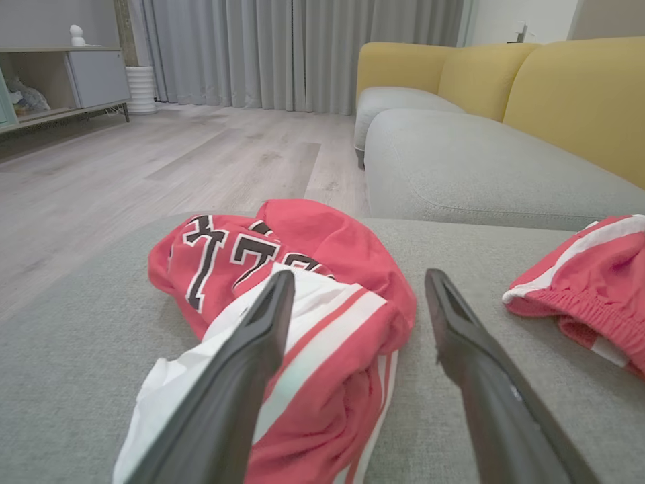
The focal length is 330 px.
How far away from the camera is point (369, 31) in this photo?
3.150m

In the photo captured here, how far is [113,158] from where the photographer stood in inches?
72.53

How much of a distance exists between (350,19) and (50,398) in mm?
3684

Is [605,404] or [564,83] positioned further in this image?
[564,83]

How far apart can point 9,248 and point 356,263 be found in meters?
1.273

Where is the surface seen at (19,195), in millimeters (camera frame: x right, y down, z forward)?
(-1203, -182, 1392)

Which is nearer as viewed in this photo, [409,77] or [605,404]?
[605,404]

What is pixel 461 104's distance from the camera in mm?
1921

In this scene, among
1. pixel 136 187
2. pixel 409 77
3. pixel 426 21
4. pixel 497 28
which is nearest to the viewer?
pixel 136 187

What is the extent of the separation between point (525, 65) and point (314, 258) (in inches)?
61.86

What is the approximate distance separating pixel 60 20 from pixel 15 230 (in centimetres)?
205.7

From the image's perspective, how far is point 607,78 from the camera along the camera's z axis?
824 millimetres

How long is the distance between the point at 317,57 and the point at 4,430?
12.046ft

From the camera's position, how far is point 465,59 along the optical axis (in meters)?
1.926

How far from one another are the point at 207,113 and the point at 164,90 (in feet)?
2.765

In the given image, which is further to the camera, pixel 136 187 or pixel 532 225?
pixel 136 187

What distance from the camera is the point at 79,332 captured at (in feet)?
0.748

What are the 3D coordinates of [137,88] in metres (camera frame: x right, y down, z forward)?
(-1.482, -1.236, 2.811)

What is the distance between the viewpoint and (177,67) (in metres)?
3.434

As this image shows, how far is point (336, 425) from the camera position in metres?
0.129

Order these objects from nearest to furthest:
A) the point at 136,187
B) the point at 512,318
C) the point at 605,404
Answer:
the point at 605,404 → the point at 512,318 → the point at 136,187

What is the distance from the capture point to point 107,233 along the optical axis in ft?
3.710

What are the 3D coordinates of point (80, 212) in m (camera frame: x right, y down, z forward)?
(-0.868, -0.104, 1.262)
